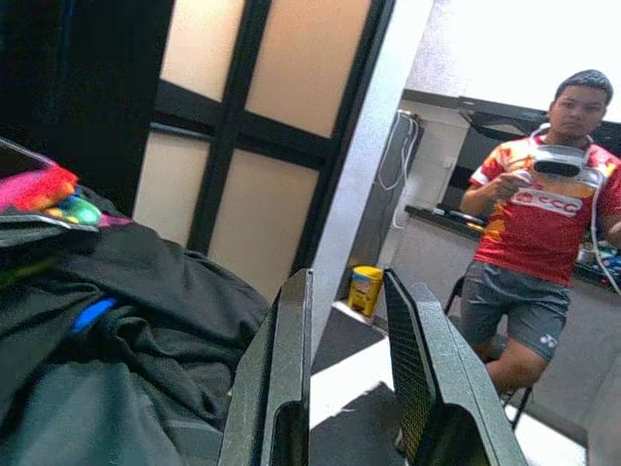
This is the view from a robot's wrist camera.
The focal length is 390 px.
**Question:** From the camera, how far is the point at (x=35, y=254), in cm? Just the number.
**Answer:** 19.2

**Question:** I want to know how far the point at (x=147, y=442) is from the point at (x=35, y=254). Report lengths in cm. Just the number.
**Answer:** 10.8

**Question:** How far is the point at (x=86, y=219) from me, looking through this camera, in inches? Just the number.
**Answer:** 9.0

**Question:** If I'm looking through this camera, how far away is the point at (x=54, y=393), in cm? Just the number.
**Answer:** 15.1

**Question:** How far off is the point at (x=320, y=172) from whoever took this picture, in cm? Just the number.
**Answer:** 107.5

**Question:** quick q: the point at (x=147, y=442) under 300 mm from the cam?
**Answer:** Yes

